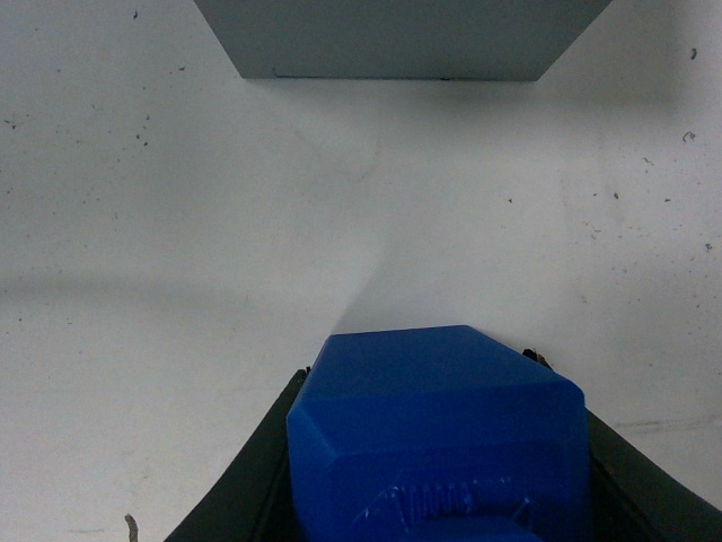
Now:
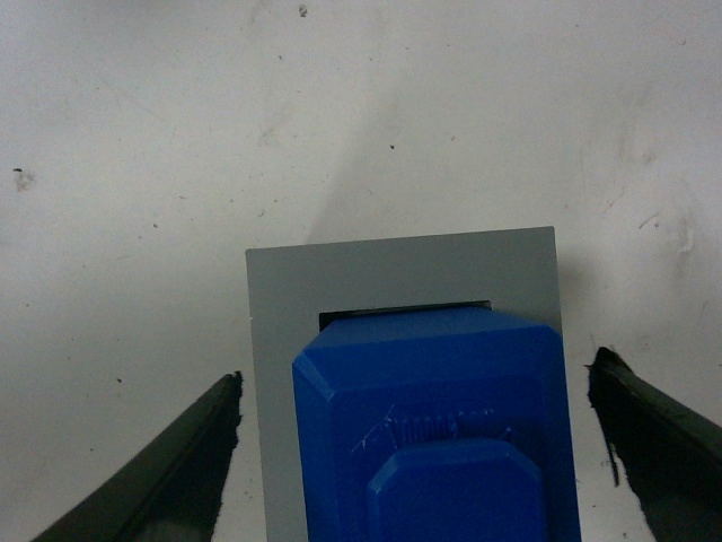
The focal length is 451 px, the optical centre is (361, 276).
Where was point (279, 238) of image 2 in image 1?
out of view
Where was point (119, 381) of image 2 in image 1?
out of view
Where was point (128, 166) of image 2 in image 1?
out of view
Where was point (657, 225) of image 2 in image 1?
out of view
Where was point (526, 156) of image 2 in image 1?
out of view
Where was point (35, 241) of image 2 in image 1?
out of view
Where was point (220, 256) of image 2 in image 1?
out of view
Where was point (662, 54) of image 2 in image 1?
out of view
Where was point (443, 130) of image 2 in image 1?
out of view
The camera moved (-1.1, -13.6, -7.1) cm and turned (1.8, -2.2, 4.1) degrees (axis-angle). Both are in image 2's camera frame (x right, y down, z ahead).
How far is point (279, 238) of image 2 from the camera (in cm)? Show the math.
In image 1: out of view, so can't triangulate
Depth ~ 20.9 cm
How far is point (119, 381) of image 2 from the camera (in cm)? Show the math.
In image 1: out of view, so can't triangulate
Depth ~ 20.9 cm
